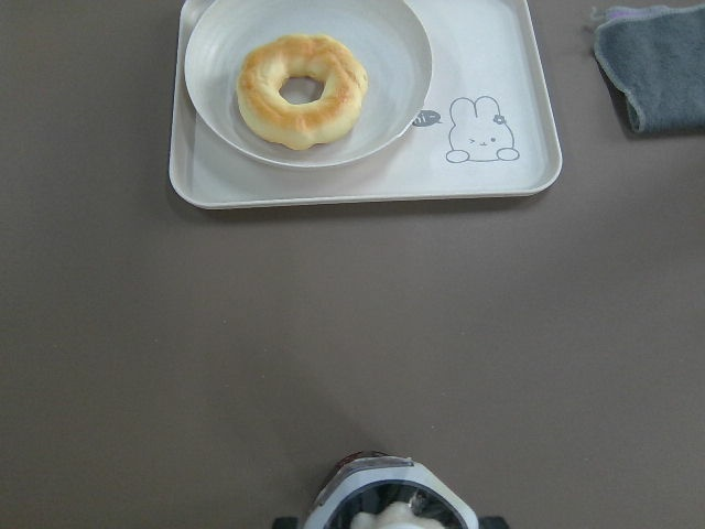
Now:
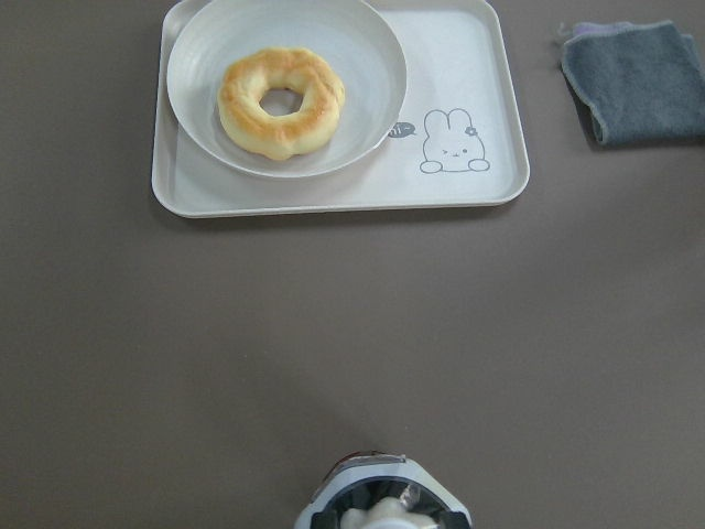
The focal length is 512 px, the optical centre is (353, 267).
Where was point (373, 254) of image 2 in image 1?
[397, 246]
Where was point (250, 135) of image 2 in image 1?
[270, 123]
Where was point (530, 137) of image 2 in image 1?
[561, 125]
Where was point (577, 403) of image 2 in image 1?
[615, 405]
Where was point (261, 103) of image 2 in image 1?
[281, 91]
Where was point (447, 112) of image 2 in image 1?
[474, 100]
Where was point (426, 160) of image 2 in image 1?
[453, 149]
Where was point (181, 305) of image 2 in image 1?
[198, 299]
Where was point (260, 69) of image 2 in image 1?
[280, 57]
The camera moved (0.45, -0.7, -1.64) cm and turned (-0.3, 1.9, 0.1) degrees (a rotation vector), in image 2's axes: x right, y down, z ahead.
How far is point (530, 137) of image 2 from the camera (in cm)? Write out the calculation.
Match in image 1: (561, 125)
Lens distortion: small
Corrected for the turn = (561, 125) rotated by (0.3, -1.9, -0.1) degrees = (542, 124)
Shift in y = 124 − 137 = -13 px
Pixels from centre = 124 − 267 = -143 px
Depth = (focal length × move down − pixels from centre × move ahead) ÷ shift = (512 × (-0.7) − (-143) × (-1.64)) ÷ (-13) = (-358.4 − 234.52) ÷ (-13) = -592.92 ÷ (-13) = 45.6 cm
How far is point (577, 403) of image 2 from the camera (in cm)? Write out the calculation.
Match in image 1: (615, 405)
Lens distortion: small
Corrected for the turn = (615, 405) rotated by (0.3, -1.9, -0.1) degrees = (594, 399)
Shift in x = 594 − 577 = 17 px
Pixels from centre = 594 − 353 = 241 px
Depth = (focal length × move right − pixels from centre × move ahead) ÷ shift = (512 × 0.45 − 241 × (-1.64)) ÷ 17 = (230.4 − (-395.24)) ÷ 17 = 625.64 ÷ 17 = 36.8 cm
